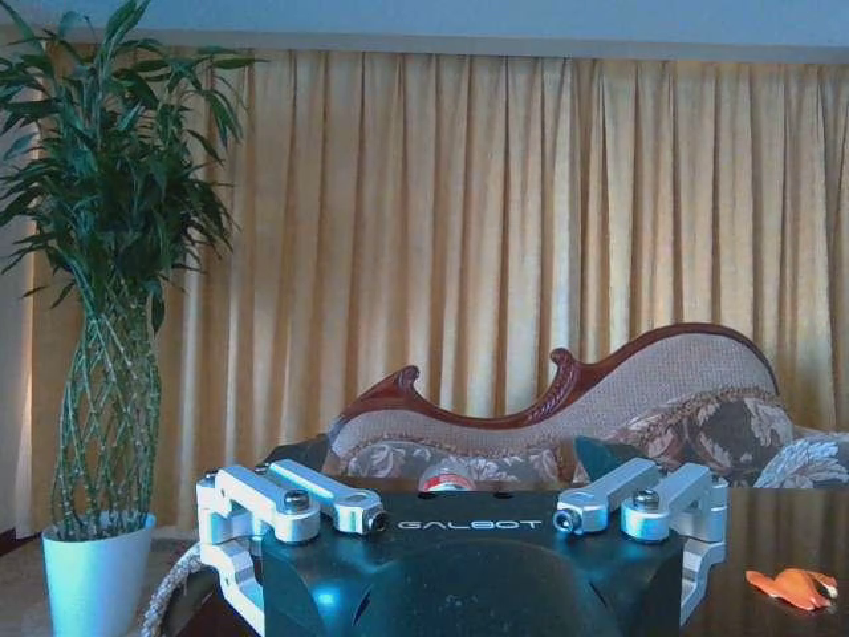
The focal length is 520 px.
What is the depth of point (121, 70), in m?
1.822
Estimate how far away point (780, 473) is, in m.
1.469
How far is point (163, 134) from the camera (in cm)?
187.0
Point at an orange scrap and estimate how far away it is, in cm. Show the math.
Location: (792, 587)
Endpoints: (787, 604), (795, 567)
Span in pixels = sqrt((795 - 787)^2 + (604 - 567)^2) = 38 px
Physical span: about 3.3 cm
Depth = focal length * physical span / span in pixels = 520 * 3.3 / 38 = 45.2 cm
